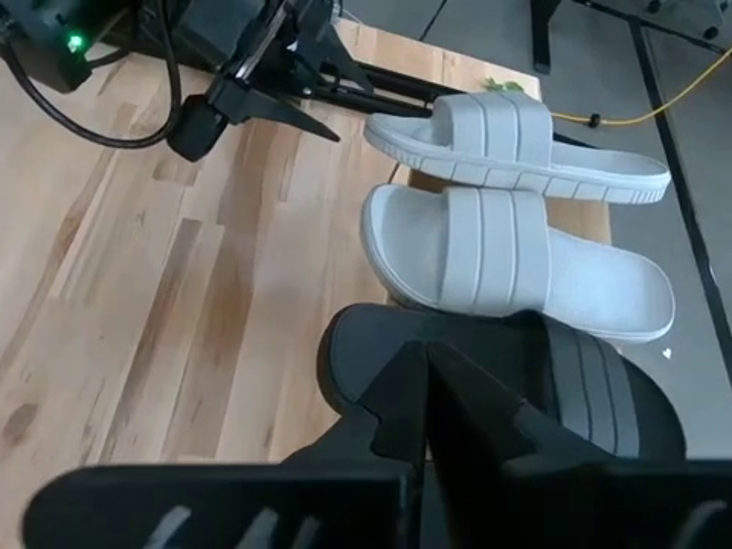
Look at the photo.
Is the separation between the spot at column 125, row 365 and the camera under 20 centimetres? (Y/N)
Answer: N
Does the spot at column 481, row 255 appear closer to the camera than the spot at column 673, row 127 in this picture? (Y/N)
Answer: Y
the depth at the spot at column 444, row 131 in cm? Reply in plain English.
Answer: The camera is separated from the spot at column 444, row 131 by 35.6 centimetres.
